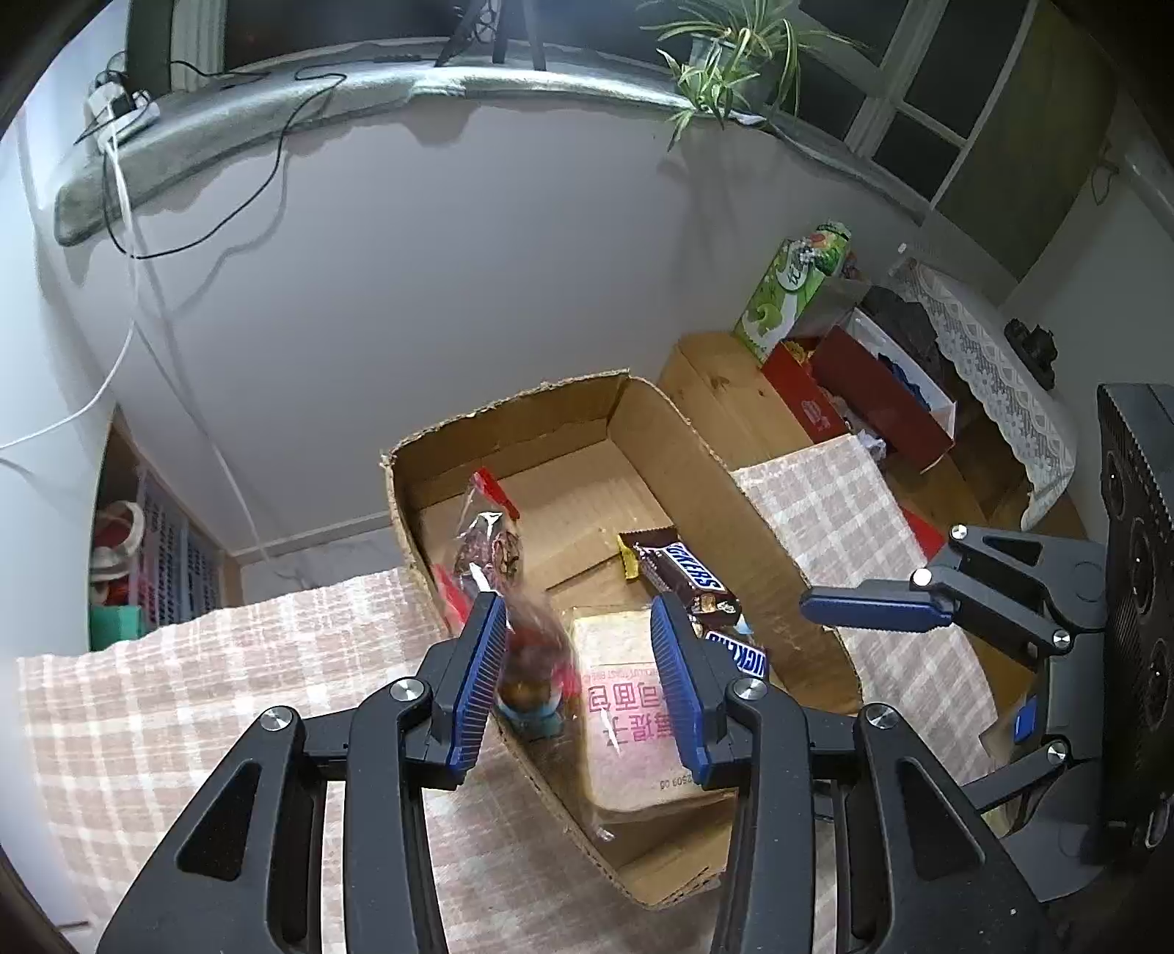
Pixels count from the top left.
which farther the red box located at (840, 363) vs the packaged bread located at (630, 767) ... The red box
